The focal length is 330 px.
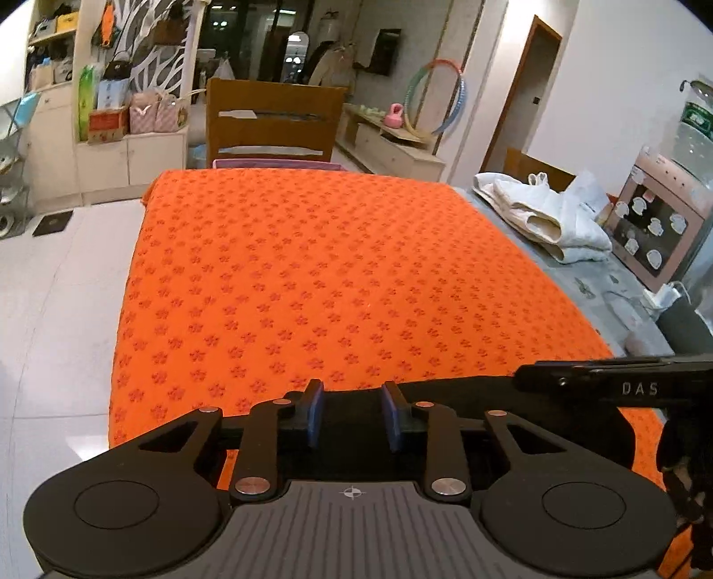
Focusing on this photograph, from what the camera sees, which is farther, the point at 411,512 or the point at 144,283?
the point at 144,283

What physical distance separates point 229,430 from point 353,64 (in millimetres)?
5192

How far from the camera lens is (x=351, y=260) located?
36.1 centimetres

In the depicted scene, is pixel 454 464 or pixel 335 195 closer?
pixel 454 464

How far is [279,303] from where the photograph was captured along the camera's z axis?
0.943 feet

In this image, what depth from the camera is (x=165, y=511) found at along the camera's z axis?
0.153ft

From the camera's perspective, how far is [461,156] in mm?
2764

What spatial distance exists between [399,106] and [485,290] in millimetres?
3404

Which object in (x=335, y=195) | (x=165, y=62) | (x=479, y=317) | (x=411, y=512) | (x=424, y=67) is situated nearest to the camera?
(x=411, y=512)

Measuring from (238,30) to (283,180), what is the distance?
192.59 inches

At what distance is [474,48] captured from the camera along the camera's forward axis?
2.187m

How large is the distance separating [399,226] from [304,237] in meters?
0.148

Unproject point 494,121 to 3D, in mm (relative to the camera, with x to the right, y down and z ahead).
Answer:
(1337, -1736, 2564)

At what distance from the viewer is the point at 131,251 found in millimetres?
1439

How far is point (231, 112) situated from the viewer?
2.681ft

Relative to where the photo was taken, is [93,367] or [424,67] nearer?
[93,367]

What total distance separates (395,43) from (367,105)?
97.7 centimetres

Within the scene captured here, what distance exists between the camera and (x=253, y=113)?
86.5 centimetres

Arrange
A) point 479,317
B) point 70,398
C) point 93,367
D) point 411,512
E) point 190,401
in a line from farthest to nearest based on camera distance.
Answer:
1. point 93,367
2. point 70,398
3. point 479,317
4. point 190,401
5. point 411,512

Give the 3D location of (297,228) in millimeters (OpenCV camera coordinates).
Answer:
(-64, -96, 390)

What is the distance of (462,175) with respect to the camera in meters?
2.923

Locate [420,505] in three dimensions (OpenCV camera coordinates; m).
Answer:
(0.013, 0.037, 0.055)

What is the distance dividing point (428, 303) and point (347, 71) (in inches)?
197.43
